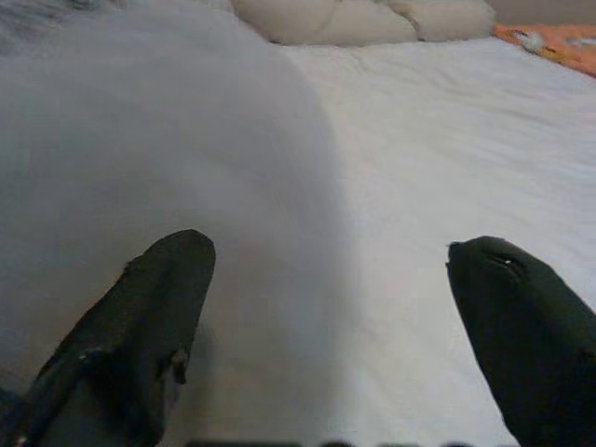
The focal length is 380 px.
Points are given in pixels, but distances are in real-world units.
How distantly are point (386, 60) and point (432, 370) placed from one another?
2.540ft

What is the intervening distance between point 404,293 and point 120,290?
26.3cm

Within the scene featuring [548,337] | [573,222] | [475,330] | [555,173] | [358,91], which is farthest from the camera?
[358,91]

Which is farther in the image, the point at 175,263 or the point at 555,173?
the point at 555,173

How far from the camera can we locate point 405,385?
0.244m

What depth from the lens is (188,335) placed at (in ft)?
0.273

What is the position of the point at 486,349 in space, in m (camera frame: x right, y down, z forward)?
(0.041, 0.027, 0.083)

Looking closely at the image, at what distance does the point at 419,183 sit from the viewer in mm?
441

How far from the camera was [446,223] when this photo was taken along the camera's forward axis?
1.254 feet

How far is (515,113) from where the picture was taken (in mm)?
637

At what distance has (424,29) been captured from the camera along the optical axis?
101.3 centimetres

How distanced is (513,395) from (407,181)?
38.7cm

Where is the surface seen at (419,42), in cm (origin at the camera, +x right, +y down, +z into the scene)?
(31.4, -48.2, 100.6)

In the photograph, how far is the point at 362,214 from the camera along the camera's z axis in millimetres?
385

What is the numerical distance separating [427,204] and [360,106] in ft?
0.951

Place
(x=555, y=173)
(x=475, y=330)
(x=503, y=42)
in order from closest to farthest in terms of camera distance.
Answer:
1. (x=475, y=330)
2. (x=555, y=173)
3. (x=503, y=42)

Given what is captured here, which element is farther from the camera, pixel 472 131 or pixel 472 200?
pixel 472 131

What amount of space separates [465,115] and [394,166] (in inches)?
9.44

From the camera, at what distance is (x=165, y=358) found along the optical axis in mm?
72

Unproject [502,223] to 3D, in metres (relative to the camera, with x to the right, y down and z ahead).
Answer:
(0.204, -0.001, 0.385)

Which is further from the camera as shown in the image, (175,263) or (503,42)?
(503,42)

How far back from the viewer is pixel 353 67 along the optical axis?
81.9 cm

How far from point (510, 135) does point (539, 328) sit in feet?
1.910
